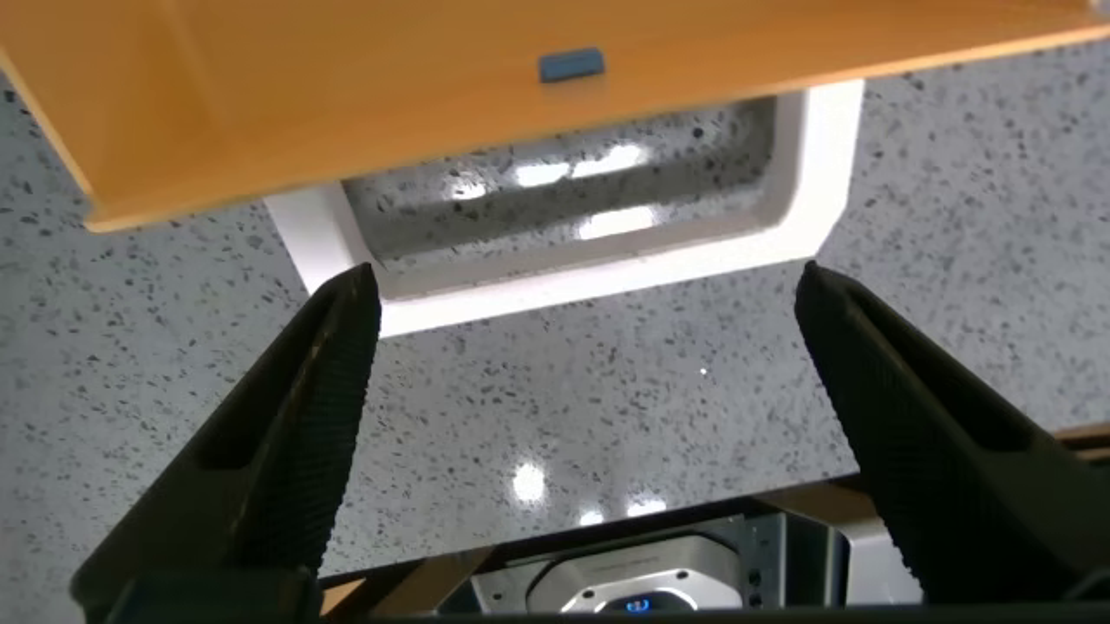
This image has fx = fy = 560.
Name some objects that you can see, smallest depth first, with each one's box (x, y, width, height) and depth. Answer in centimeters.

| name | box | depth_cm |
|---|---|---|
| blue eraser | [539, 47, 66, 36] | 12.6 |
| white plastic frame | [264, 80, 600, 256] | 14.8 |

